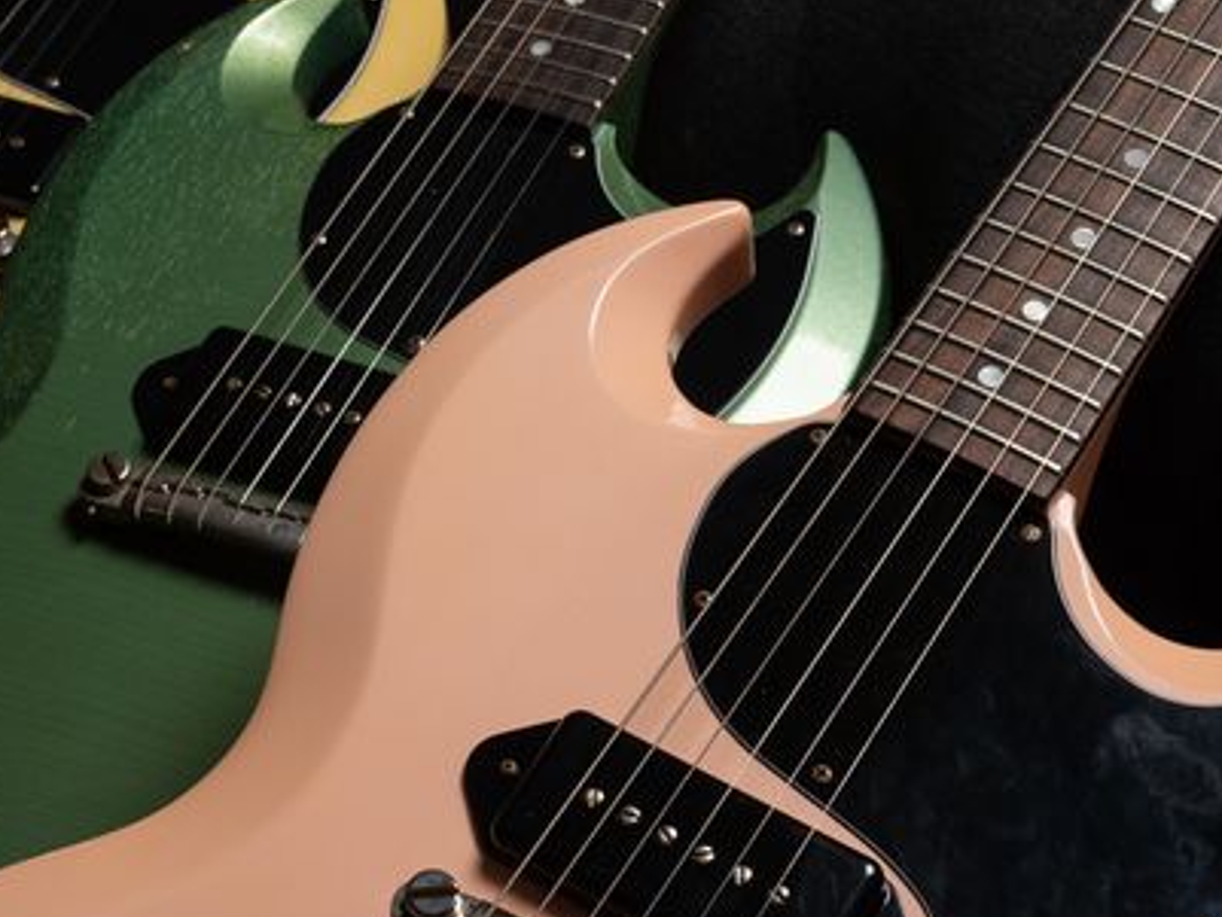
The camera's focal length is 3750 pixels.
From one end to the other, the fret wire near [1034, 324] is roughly 5.8 centimetres.
